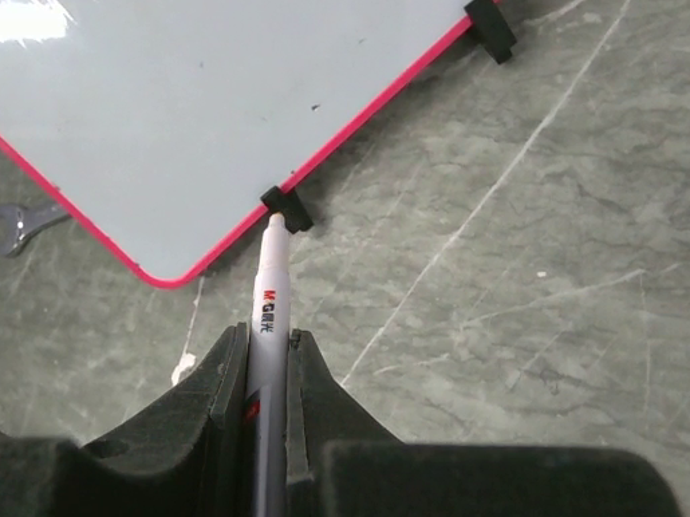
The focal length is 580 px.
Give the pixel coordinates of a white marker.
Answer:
(269, 284)

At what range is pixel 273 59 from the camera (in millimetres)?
322

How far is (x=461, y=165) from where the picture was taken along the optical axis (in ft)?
1.109

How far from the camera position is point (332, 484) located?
3.3 centimetres

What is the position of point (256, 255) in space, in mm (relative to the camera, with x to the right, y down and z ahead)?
(-60, -2, 386)

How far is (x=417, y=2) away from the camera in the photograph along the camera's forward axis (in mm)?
309

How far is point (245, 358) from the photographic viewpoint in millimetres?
111

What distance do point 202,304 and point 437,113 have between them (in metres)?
0.201

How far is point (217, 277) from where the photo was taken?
398 mm

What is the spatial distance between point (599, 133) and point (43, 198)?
1.380 ft

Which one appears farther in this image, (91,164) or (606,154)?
(91,164)

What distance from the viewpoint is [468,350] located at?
0.328 m

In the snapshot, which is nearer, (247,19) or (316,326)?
(247,19)

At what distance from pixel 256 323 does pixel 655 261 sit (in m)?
0.239

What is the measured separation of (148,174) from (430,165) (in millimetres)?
171

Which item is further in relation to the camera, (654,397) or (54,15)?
(54,15)

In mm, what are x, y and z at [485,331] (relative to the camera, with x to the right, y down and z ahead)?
(76, 40, 326)

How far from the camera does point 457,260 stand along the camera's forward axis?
335mm
